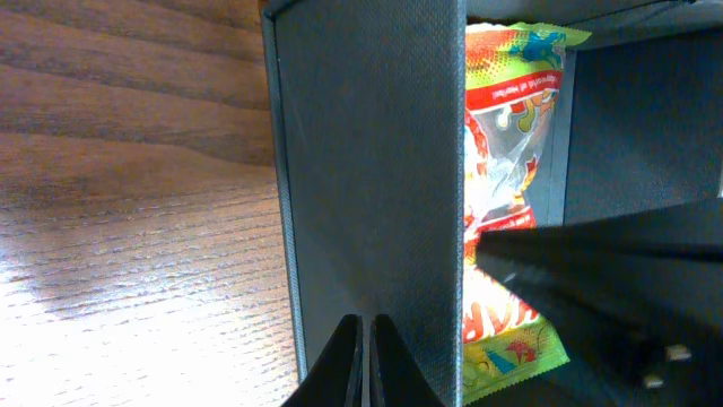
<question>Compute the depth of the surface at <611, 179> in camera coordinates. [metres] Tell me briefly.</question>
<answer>In this image, the depth of the surface at <611, 179> is roughly 0.213 metres.</answer>
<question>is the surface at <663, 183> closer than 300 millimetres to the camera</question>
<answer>yes</answer>
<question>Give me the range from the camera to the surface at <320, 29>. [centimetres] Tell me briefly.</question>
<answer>The surface at <320, 29> has a depth from the camera of 9.6 centimetres.</answer>
